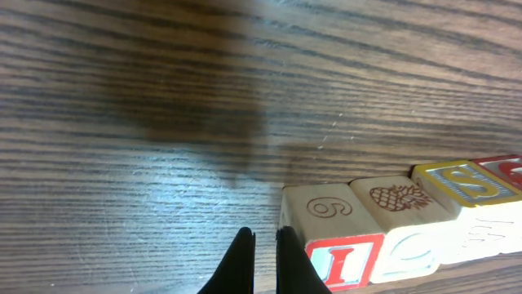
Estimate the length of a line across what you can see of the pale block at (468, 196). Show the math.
True size ≈ 4.1 cm
Endpoints: (462, 161), (480, 257)
Size in the image = √((480 - 462)² + (257 - 161)²) = 98 px
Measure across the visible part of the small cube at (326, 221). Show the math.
True size ≈ 4.3 cm
Endpoints: (299, 186), (369, 276)
Size in the image = √((369 - 299)² + (276 - 186)²) = 114 px
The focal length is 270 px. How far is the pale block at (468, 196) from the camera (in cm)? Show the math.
Distance from the camera = focal length × true size / size in the image = 270 × 4.1 / 98 = 11.3 cm
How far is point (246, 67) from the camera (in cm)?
8.7
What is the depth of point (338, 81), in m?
0.095
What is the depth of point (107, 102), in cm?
8.4
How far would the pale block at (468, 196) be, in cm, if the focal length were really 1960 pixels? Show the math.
Distance from the camera = focal length × true size / size in the image = 1960 × 4.1 / 98 = 82.0 cm
